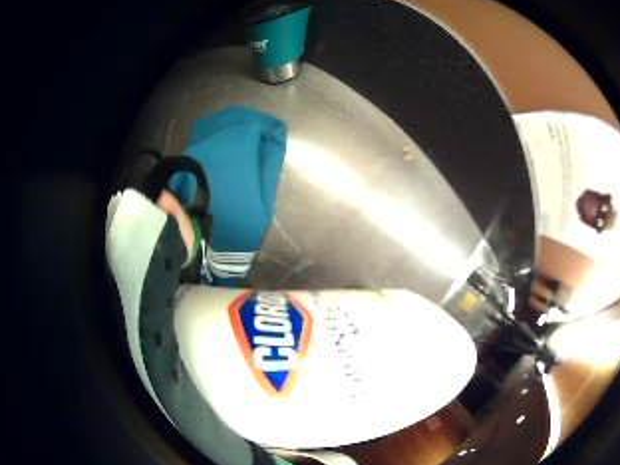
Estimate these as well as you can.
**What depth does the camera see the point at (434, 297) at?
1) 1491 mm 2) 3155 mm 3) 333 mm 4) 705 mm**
3

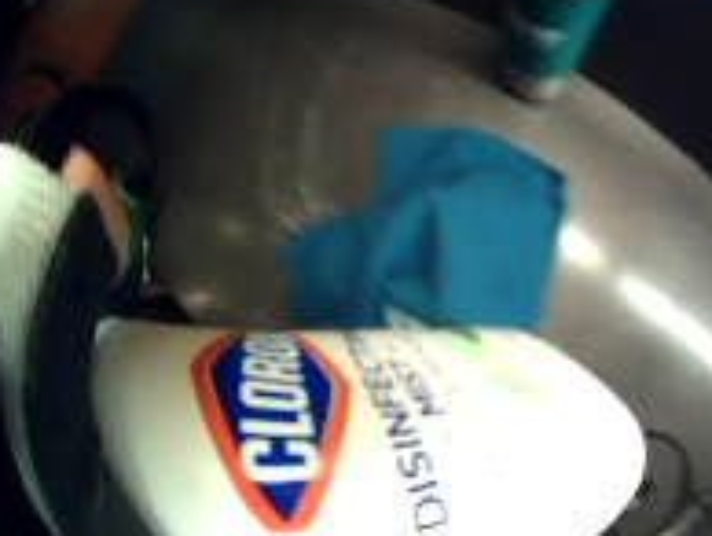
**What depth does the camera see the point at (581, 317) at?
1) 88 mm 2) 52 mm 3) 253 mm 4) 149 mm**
3

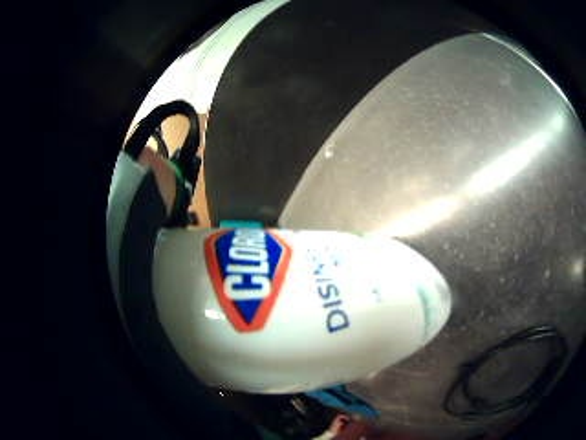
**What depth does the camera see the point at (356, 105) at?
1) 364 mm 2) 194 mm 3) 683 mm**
2

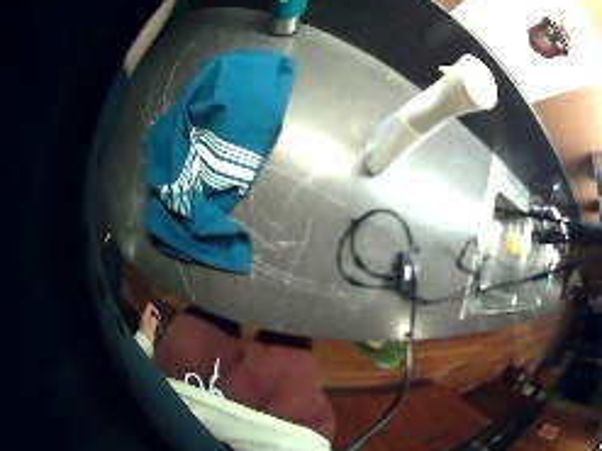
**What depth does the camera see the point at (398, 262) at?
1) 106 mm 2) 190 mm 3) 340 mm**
3

